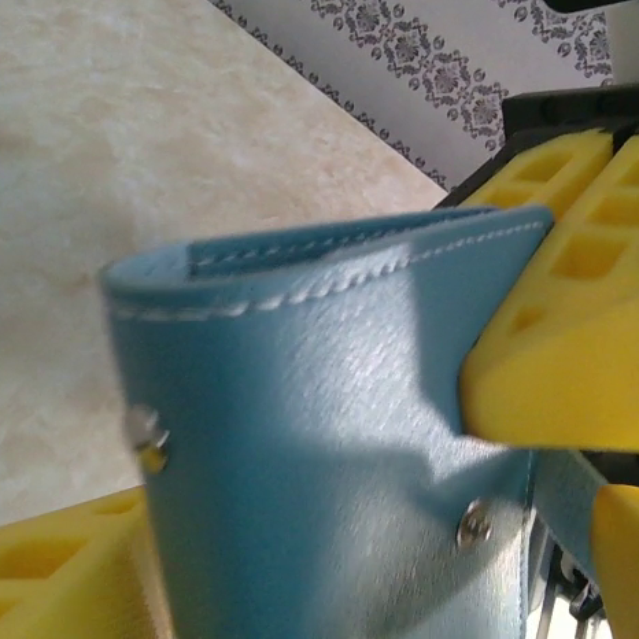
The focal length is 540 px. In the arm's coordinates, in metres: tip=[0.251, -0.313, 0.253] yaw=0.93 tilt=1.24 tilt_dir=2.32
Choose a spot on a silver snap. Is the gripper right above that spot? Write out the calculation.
Silver snap: pixel (471, 536)
Spot straight below the gripper: (394, 511)
Offset right in the picture ≈ 0.008 m
Offset up in the picture ≈ -0.006 m
Picture right, in the arm's axes = (cos(yaw), sin(yaw)) = (cos(0.93), sin(0.93)) = (0.598, 0.802)
Picture up, in the arm's axes = (-sin(yaw), cos(yaw)) = (-0.802, 0.598)
Move = offset right × picture right + offset up × picture up = 0.008 × (0.598, 0.802) + (-0.006) × (-0.802, 0.598) = (0.010, 0.003) m
New position = tip + move = (0.251, -0.313) + (0.010, 0.003) = (0.261, -0.310) m
Distance to move = √(0.010² + 0.003²) = 0.010 m
Lined up (within 0.02 m)? 0.010 < 0.02, so yes
